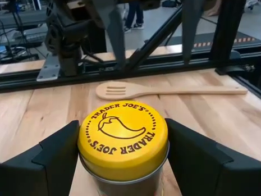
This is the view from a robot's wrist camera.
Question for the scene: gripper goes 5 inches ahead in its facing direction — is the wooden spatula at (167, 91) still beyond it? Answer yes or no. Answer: Yes.
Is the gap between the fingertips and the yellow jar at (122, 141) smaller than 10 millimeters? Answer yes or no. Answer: No.
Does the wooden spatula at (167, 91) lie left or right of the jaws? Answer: Right, no doubt.
